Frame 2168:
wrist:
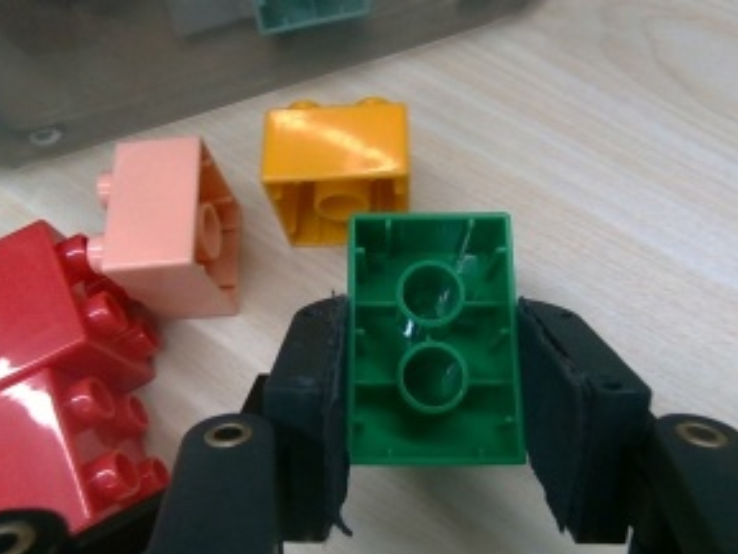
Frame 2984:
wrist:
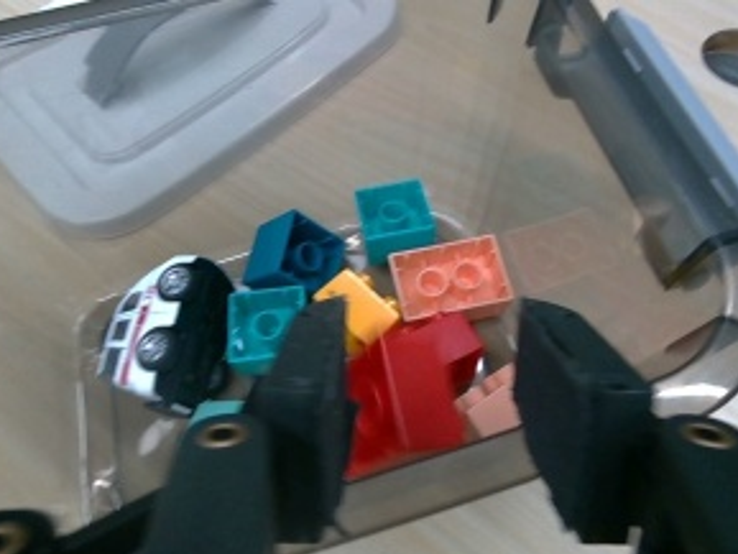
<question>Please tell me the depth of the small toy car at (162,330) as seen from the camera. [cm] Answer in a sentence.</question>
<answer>Its depth is about 21.0 centimetres.</answer>
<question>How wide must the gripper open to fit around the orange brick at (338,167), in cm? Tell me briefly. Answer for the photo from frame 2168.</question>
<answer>About 3.1 centimetres across.</answer>
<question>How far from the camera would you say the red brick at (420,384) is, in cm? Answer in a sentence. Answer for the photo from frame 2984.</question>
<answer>It's about 20.7 centimetres away.</answer>
